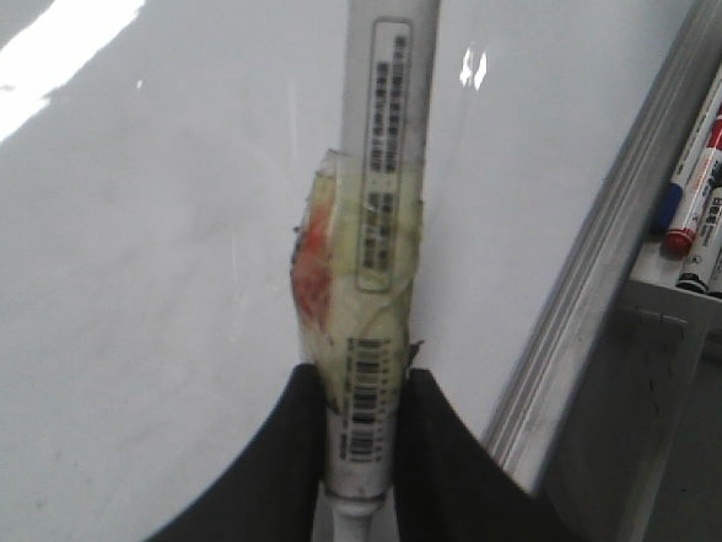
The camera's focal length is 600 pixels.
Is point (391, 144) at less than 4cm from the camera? no
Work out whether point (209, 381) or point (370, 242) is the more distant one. point (209, 381)
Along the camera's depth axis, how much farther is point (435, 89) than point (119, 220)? around 4.1cm
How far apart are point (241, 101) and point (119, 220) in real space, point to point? around 4.7cm
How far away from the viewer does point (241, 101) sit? around 16.6cm
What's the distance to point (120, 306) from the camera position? around 14.5cm
